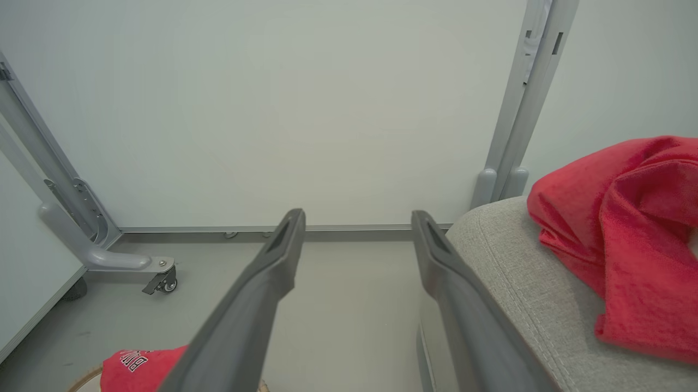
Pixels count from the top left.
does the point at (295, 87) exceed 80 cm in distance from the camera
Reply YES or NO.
NO
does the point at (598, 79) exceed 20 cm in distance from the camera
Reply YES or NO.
YES
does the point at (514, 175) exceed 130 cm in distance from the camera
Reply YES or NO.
NO
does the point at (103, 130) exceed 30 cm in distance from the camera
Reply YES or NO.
YES
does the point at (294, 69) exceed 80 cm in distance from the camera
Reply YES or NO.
NO
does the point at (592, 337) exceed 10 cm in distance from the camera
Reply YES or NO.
YES
